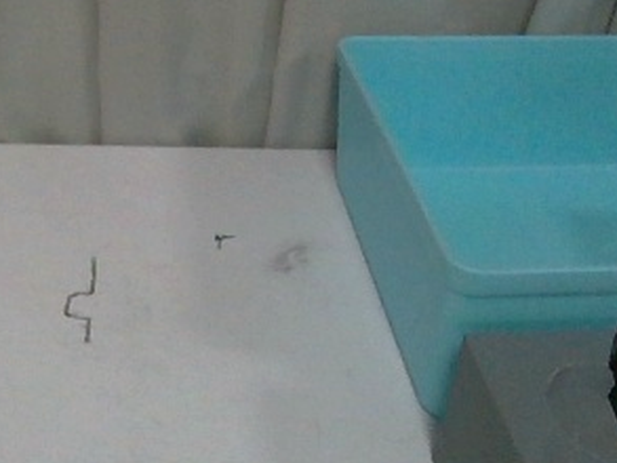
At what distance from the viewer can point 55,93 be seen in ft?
1.856

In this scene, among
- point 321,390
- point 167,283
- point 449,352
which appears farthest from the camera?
point 167,283

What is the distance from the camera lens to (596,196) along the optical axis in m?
0.607

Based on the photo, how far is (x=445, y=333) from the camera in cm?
39.7

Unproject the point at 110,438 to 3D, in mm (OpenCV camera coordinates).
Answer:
(-94, 98, 402)

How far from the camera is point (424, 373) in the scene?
0.427m

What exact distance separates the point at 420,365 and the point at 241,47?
0.807ft

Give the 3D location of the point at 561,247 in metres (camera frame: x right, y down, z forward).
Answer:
(0.155, 0.008, 0.556)

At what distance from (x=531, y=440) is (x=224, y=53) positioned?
0.332 metres

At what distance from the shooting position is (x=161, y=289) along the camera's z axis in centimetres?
48.7

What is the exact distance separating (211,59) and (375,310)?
20.1 centimetres

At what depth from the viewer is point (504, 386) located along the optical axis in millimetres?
347

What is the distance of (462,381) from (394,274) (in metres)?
0.100

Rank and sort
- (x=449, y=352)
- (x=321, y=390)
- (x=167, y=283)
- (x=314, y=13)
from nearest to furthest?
(x=449, y=352) < (x=321, y=390) < (x=167, y=283) < (x=314, y=13)

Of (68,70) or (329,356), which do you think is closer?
(329,356)

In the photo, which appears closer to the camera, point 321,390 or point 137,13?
point 321,390

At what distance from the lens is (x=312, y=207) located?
1.856 ft

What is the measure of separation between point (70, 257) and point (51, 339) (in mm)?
68

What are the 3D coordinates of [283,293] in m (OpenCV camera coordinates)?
(-0.016, 0.035, 0.497)

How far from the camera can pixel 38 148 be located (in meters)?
0.589

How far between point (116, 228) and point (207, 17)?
149 mm

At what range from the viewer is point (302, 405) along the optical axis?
1.422 ft

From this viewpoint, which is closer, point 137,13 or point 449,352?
point 449,352
